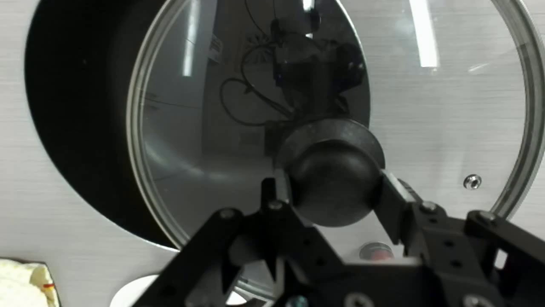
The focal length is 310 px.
Give me the depth of the spot at pixel x=408, y=52.
Options: 54.5 cm | 29.4 cm | 101.1 cm | 187.6 cm
29.4 cm
distance camera the spot at pixel x=69, y=26
Options: 36.9 cm | 24.1 cm
24.1 cm
Estimate the real-world distance between the spot at pixel x=408, y=52 and the spot at pixel x=174, y=104.
Options: 22.1 cm | 10.2 cm
22.1 cm
